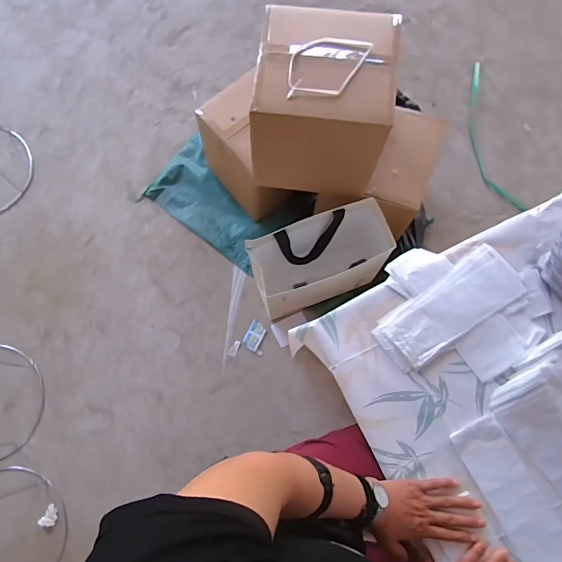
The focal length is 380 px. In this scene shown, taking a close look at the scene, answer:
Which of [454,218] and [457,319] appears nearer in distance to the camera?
[457,319]

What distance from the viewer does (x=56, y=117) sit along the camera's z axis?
1.43 m

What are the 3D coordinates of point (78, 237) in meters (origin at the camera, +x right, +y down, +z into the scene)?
(-0.679, -0.135, 1.269)

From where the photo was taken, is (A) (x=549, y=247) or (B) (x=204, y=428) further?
(B) (x=204, y=428)

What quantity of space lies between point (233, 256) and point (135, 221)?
0.35 metres

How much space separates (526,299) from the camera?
702 mm

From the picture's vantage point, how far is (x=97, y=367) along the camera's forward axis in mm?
1127

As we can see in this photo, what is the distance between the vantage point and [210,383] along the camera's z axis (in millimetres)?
1135

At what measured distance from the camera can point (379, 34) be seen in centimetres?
89.1

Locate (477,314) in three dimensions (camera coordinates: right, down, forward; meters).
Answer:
(0.331, 0.064, 0.677)

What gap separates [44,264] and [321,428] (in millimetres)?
1046

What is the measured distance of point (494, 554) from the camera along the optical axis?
1.823ft

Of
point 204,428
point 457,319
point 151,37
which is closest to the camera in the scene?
point 457,319

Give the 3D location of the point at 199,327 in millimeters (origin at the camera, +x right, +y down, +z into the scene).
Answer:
(-263, 153, 1189)

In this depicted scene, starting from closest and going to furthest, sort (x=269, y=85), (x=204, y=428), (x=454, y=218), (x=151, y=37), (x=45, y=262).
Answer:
(x=269, y=85), (x=204, y=428), (x=45, y=262), (x=454, y=218), (x=151, y=37)

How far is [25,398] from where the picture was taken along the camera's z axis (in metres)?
1.09

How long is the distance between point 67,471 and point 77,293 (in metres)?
0.56

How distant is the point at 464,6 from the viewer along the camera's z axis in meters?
1.70

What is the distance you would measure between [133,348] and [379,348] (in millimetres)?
802

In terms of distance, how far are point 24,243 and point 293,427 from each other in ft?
3.52

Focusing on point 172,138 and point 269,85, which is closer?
point 269,85

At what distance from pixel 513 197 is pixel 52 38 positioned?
5.898 feet

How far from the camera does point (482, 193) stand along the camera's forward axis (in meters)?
1.49
